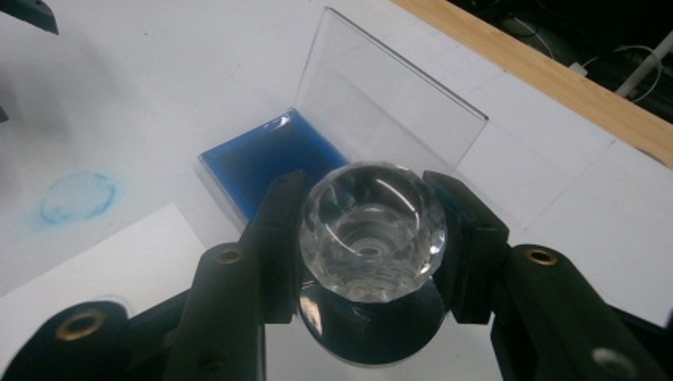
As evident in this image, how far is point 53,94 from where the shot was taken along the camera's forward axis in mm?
304

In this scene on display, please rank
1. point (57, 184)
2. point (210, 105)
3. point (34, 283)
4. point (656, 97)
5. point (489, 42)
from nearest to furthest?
point (34, 283), point (57, 184), point (210, 105), point (489, 42), point (656, 97)

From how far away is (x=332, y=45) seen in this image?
0.800 ft

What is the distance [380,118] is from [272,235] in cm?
19.4

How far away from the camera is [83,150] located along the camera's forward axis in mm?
270

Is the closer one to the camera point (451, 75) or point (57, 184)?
point (57, 184)

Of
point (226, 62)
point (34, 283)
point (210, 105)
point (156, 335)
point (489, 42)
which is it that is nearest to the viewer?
point (156, 335)

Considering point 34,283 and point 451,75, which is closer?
point 34,283

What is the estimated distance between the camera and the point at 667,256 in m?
0.243

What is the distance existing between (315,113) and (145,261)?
176 millimetres

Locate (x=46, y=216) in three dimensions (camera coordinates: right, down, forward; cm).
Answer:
(-19.8, 1.8, 23.5)

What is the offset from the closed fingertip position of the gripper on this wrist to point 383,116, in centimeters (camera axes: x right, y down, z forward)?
(2.5, -5.9, 13.5)

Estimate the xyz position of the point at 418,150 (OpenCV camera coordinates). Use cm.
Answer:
(5.9, -2.9, 24.6)

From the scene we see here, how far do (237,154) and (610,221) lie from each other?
0.284m

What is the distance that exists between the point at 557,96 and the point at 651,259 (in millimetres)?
197

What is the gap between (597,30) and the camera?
1.429m

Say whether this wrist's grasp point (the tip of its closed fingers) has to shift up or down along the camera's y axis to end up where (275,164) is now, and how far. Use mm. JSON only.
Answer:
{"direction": "up", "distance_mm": 26}

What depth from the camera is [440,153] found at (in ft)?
0.761

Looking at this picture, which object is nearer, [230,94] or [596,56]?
[230,94]

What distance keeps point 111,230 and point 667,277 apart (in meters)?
0.378

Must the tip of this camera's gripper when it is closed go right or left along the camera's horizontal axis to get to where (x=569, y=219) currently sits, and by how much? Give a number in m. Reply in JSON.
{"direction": "right", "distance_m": 0.166}

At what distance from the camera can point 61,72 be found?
0.321m

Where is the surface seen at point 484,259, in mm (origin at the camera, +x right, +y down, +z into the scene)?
(32, 15, 74)

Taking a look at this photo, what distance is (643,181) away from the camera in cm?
28.2

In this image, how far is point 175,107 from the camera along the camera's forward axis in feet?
0.994

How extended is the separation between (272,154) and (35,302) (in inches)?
6.66

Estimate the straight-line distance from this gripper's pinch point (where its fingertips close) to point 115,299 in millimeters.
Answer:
180
